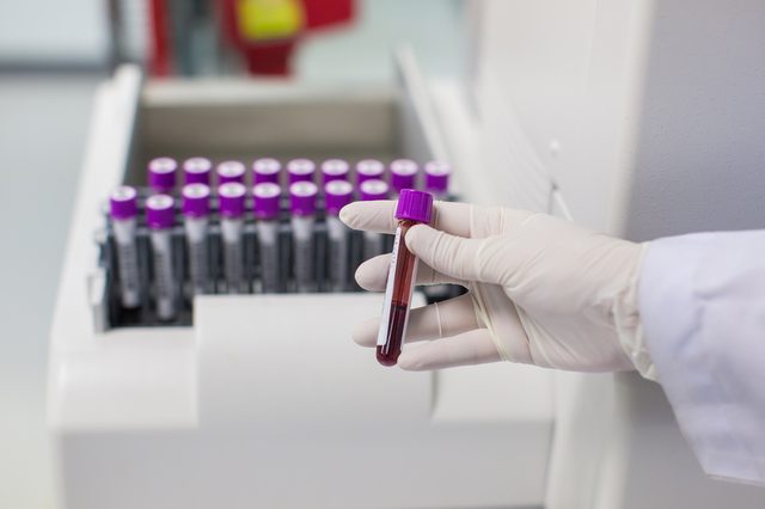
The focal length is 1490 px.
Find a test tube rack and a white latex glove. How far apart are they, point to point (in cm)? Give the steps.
Test tube rack: at (215, 267), depth ≈ 85.1 cm
White latex glove: at (513, 289), depth ≈ 69.4 cm
Difference in the image plane ≈ 15.7 cm
Depth difference = 85.1 − 69.4 = 15.7 cm
Total distance = √(difference in the image plane² + depth difference²) = √(15.7² + 15.7²) = 22.2 cm
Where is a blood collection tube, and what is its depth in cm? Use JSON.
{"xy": [401, 276], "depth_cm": 71.0}
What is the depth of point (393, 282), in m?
0.71
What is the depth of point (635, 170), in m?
0.70
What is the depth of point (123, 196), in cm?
82.0
